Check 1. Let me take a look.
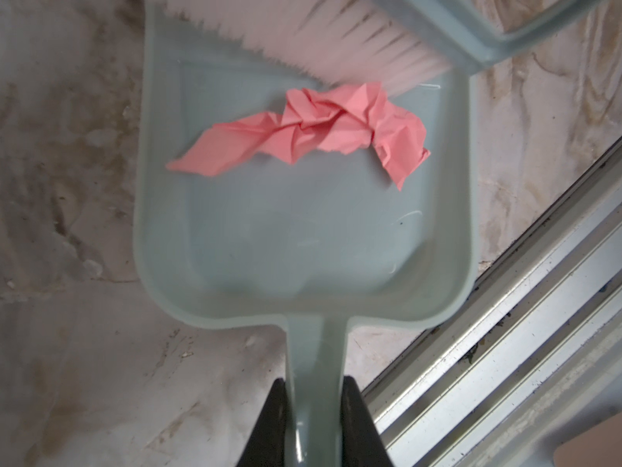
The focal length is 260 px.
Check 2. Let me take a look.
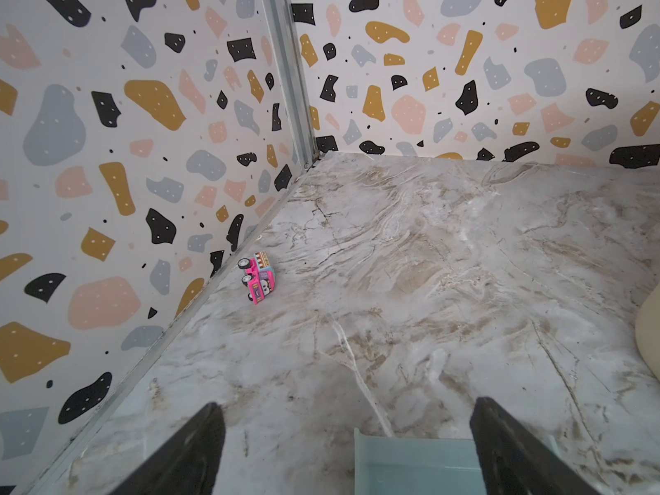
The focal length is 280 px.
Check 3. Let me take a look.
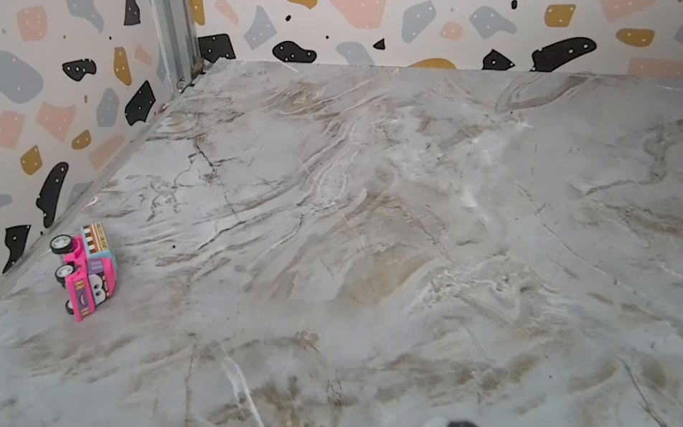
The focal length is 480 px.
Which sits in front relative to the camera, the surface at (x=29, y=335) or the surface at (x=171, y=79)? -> The surface at (x=29, y=335).
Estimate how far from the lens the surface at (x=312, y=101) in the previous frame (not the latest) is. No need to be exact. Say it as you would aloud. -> Fifty-three centimetres.
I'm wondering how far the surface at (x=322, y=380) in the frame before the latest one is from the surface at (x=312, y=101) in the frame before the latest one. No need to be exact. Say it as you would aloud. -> Forty-seven centimetres.
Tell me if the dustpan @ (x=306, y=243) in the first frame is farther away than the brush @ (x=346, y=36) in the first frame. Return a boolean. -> True
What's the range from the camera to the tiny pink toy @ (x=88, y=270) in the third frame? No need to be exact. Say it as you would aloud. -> Twenty-five centimetres.
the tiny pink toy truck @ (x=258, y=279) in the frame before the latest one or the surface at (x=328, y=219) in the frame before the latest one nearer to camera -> The tiny pink toy truck @ (x=258, y=279) in the frame before the latest one.
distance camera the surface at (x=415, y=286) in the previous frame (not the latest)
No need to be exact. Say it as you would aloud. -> Twenty-eight centimetres.
